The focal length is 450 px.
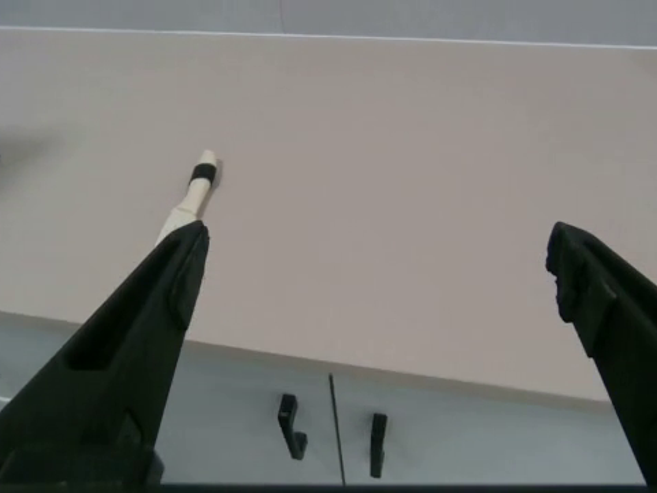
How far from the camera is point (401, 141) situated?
478mm

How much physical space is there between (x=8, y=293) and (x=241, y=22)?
1.853 feet

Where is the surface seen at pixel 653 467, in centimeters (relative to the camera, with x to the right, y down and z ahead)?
(5.8, 4.0, 7.6)

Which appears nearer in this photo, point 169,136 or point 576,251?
point 576,251

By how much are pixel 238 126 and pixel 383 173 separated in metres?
0.190

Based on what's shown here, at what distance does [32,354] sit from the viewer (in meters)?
0.418

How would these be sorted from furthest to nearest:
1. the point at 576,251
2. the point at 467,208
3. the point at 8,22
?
the point at 8,22, the point at 467,208, the point at 576,251

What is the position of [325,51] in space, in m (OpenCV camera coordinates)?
(-0.005, -0.284, 0.646)

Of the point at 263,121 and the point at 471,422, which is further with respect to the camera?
the point at 263,121

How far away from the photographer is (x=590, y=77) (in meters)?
0.549

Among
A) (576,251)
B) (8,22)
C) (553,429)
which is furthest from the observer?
(8,22)

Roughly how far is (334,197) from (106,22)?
0.650 meters

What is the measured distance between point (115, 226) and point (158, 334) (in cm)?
36.9

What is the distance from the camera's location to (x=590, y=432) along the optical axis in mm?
314

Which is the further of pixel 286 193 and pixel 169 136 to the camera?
pixel 169 136

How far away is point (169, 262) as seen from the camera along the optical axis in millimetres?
103

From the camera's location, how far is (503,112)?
0.505 meters

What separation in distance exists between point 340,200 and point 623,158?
29.1cm

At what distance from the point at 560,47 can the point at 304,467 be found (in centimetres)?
65.1

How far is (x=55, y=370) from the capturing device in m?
0.074

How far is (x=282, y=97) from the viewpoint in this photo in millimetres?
561

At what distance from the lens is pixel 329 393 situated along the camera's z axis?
1.133 ft

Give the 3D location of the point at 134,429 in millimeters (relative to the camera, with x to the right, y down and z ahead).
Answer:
(-34, 32, 80)
